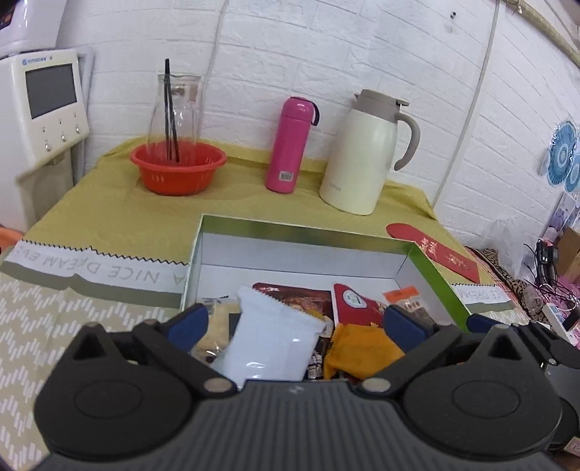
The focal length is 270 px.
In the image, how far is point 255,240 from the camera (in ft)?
0.986

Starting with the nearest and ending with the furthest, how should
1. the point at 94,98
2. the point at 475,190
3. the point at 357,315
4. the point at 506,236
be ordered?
the point at 357,315, the point at 94,98, the point at 475,190, the point at 506,236

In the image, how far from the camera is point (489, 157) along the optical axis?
0.671 meters

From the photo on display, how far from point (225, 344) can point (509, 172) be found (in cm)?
100.2

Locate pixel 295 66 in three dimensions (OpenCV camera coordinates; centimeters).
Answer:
(-0.7, -36.7, 48.2)

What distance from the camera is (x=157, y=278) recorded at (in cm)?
26.9

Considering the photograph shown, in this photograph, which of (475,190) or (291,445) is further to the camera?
(475,190)

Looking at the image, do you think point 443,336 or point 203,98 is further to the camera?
point 203,98

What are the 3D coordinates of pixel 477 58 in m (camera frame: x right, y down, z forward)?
(0.491, -0.501, 0.490)

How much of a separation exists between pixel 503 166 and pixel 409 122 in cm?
53.9

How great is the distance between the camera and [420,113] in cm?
57.6

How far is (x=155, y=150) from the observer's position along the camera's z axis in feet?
1.361

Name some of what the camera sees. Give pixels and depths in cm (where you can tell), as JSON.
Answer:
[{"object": "red envelope", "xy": [435, 254]}, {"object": "pink bottle", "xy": [292, 145], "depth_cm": 50.9}, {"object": "green box", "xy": [439, 279], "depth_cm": 29.6}, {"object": "red bowl", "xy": [178, 170], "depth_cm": 38.3}, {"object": "white packet", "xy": [270, 344]}, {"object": "cream thermos jug", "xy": [366, 152], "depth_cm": 50.2}]

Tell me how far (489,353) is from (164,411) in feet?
0.314

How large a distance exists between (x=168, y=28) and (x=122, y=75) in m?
0.143

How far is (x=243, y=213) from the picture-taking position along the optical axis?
441mm

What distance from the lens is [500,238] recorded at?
2.714 ft

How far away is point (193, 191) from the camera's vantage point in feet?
1.446
